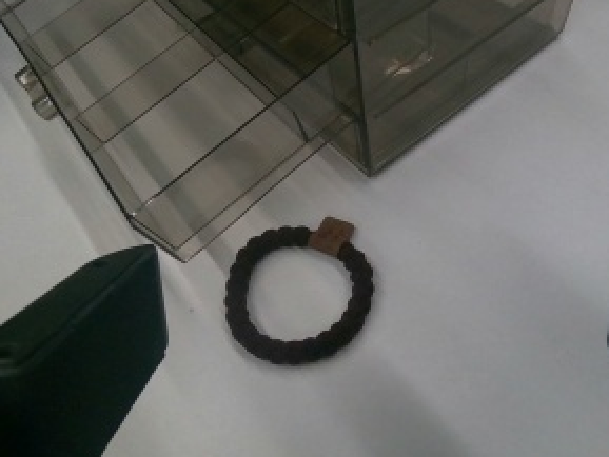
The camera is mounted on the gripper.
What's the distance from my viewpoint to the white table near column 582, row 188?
about 18.3cm
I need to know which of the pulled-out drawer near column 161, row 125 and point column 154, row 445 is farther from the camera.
the pulled-out drawer near column 161, row 125
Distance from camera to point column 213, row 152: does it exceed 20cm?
no
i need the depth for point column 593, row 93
about 20.7cm
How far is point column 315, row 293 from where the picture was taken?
about 18.2cm
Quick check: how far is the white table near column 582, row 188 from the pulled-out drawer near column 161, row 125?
about 20.7cm
